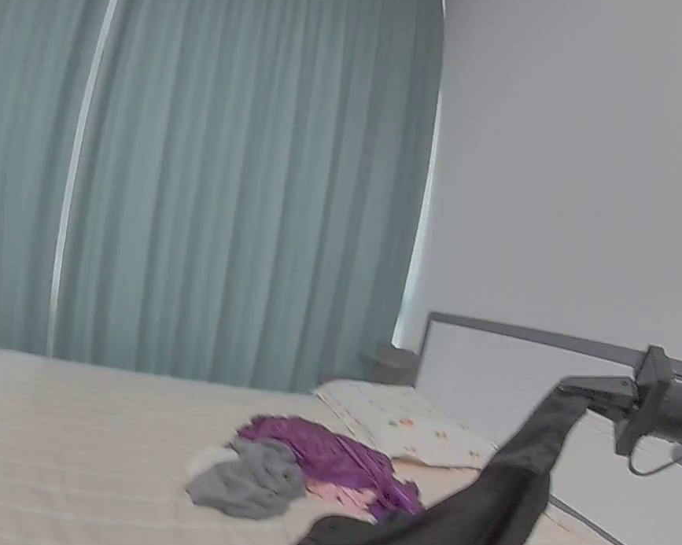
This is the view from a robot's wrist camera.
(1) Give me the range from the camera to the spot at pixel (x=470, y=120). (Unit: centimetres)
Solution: About 194.5 centimetres
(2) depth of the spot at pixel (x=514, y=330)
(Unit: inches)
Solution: About 53.9 inches
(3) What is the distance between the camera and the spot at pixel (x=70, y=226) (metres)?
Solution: About 1.608 metres
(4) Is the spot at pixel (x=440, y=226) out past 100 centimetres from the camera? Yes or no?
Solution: Yes
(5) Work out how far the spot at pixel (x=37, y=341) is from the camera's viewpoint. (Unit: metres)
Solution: About 1.523 metres
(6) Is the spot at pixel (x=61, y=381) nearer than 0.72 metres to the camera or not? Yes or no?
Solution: No
